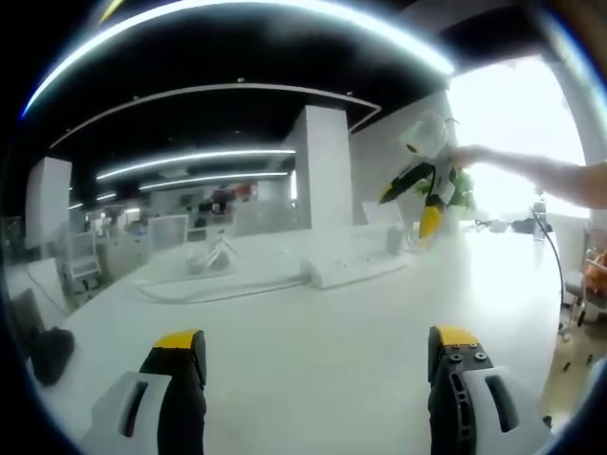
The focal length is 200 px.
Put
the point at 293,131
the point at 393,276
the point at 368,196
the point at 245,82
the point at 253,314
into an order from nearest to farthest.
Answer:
1. the point at 253,314
2. the point at 393,276
3. the point at 245,82
4. the point at 368,196
5. the point at 293,131

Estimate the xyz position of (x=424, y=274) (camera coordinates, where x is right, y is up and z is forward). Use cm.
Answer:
(20.9, -8.0, 29.7)

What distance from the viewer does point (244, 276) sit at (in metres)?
0.343

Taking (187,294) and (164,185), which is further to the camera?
(164,185)

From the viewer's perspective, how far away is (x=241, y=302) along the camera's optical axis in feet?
0.827

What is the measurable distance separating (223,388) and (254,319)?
4.16 inches

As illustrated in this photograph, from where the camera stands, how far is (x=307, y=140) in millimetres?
3025

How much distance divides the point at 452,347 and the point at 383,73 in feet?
9.283

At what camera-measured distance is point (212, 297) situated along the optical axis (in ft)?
0.847

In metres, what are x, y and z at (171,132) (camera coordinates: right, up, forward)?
(-2.579, 1.878, 3.017)

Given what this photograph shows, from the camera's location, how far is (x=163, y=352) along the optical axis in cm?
6.7

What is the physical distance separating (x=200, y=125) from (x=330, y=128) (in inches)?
94.13

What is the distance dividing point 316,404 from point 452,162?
371 mm

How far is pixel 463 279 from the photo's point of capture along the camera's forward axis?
0.250 metres

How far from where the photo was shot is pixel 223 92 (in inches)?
92.33

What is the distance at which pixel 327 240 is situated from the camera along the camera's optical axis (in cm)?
62.3

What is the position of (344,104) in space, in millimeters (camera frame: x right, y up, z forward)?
(659, 2050, 2877)

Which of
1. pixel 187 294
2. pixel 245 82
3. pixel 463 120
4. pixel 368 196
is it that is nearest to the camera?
pixel 187 294

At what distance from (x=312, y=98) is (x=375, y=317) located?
333.3cm

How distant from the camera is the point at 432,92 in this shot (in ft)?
4.831

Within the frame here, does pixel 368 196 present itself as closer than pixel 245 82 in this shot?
No

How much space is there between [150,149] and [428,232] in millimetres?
4958

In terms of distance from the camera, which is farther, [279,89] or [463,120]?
[279,89]
